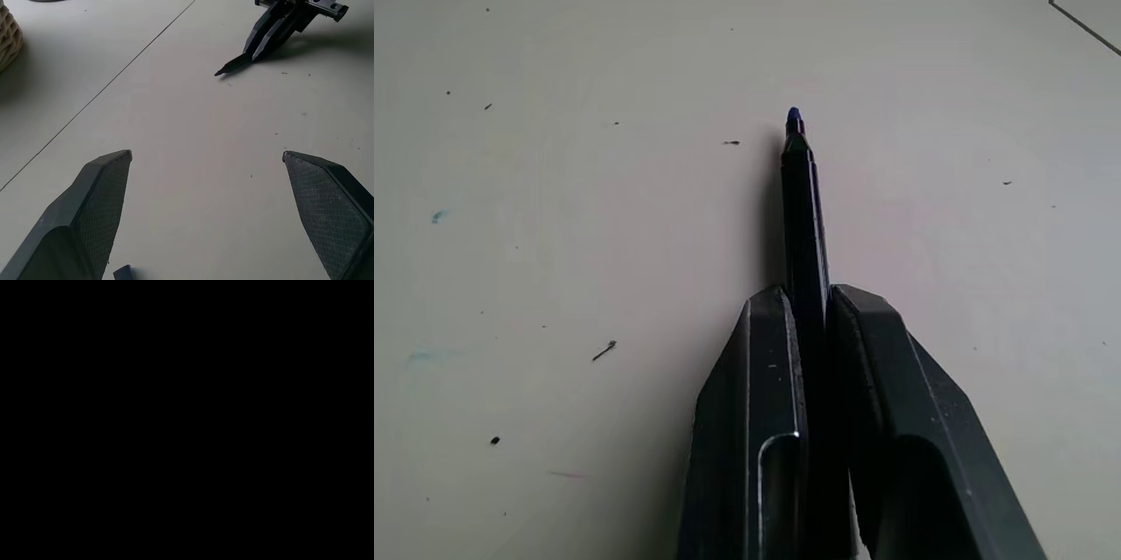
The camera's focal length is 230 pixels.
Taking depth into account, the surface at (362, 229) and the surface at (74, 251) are seven centimetres apart.
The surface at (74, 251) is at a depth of six centimetres.
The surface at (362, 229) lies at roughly six centimetres from the camera.
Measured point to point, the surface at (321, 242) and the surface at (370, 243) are two centimetres apart.
